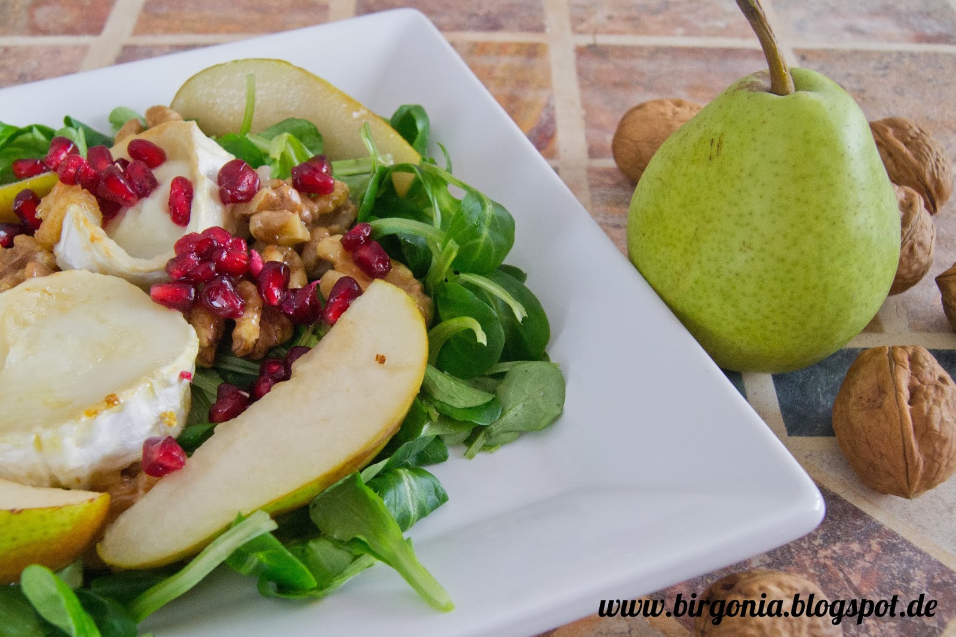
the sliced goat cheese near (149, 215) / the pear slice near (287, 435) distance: 8 cm
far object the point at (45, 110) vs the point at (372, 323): the point at (45, 110)
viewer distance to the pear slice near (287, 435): 30 cm
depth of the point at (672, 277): 34 cm
